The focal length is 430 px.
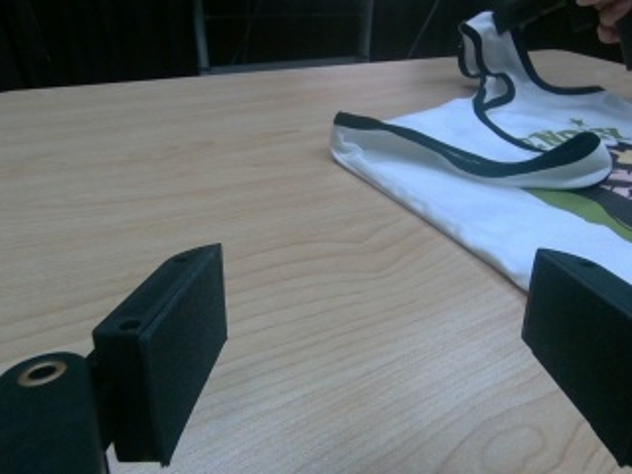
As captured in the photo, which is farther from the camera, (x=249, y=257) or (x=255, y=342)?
(x=249, y=257)

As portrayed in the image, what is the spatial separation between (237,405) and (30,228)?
0.164 m

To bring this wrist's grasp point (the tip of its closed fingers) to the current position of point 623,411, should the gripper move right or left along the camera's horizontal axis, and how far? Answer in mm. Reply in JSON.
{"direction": "right", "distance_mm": 37}

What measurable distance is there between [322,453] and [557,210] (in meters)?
0.205

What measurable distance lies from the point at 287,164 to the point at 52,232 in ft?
0.481

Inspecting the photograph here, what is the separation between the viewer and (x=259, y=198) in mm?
261

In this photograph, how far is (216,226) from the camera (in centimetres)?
23.6

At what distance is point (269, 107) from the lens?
15.89 inches

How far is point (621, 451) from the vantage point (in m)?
0.069

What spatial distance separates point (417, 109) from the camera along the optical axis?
1.353 feet

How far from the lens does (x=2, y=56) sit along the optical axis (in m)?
1.169

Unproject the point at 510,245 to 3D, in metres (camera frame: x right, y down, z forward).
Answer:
(0.101, 0.005, 0.218)

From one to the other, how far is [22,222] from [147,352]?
0.219m

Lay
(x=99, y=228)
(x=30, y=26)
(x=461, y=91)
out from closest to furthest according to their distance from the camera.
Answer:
(x=99, y=228)
(x=461, y=91)
(x=30, y=26)

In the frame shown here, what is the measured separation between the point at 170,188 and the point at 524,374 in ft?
0.715

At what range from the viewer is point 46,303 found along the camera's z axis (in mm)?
185

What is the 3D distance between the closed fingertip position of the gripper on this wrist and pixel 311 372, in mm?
63

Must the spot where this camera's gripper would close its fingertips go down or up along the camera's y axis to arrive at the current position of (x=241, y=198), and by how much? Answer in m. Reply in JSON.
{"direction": "up", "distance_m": 0.031}

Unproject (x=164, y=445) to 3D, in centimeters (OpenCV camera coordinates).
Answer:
(-2.4, 3.4, 7.0)

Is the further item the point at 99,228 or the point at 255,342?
the point at 99,228

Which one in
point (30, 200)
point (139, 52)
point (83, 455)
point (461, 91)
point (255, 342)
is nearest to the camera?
point (83, 455)

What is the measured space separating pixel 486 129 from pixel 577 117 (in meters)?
0.122

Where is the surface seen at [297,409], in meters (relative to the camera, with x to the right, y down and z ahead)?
(-0.006, 0.058, 0.145)

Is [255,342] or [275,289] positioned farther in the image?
[275,289]

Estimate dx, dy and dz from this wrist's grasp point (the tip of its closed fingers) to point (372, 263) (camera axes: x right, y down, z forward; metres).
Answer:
(0.013, 0.006, 0.097)

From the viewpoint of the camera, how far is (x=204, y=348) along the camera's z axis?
8.8 cm

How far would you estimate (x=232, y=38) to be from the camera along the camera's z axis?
6.116 feet
